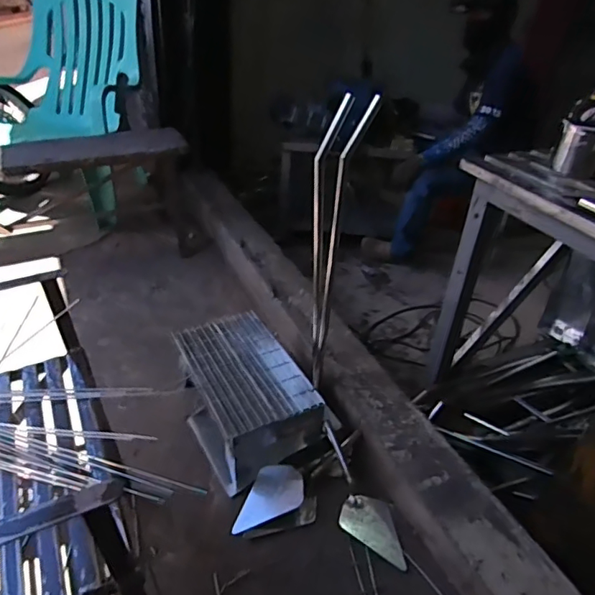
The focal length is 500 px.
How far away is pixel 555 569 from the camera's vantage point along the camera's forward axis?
910 millimetres

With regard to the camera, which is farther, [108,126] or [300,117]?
[300,117]

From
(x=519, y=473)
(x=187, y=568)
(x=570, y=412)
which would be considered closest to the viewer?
(x=187, y=568)

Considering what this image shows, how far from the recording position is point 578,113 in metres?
1.074

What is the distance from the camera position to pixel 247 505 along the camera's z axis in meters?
1.072

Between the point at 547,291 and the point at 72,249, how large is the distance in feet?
5.899

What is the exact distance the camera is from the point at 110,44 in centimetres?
223.2

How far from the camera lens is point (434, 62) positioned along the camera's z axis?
7.886 ft

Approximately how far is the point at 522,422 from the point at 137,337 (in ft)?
3.873

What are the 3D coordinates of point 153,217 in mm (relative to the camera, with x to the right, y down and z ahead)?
(-609, -339, 2127)

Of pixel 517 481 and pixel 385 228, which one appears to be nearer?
pixel 517 481

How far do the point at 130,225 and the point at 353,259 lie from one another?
996mm

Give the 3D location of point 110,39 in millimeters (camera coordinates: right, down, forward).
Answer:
(-833, -1147, 2238)

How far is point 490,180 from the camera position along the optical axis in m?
1.124

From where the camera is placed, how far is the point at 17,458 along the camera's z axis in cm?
67.9

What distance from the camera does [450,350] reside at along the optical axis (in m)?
1.471

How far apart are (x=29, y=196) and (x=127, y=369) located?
140.3 centimetres

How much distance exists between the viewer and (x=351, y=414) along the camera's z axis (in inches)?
47.57

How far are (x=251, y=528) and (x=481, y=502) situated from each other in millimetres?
469

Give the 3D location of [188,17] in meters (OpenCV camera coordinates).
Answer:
(-0.445, -1.143, 2.054)

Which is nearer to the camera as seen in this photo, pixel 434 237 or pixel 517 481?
pixel 517 481

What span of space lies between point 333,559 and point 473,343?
0.837 metres

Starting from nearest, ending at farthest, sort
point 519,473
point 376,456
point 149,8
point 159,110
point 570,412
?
1. point 376,456
2. point 519,473
3. point 570,412
4. point 149,8
5. point 159,110
